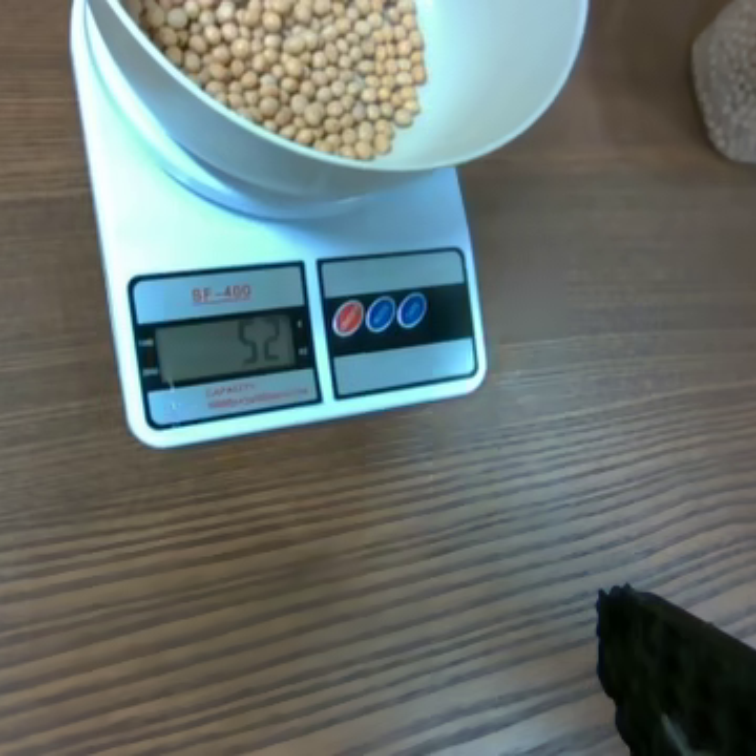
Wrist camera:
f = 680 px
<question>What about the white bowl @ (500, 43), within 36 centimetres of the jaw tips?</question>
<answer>yep</answer>
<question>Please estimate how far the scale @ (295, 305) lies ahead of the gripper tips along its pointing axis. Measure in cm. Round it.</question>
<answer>18</answer>
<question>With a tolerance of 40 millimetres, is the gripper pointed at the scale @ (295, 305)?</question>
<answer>yep</answer>
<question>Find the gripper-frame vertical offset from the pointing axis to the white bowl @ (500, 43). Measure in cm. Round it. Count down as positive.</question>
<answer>-7</answer>
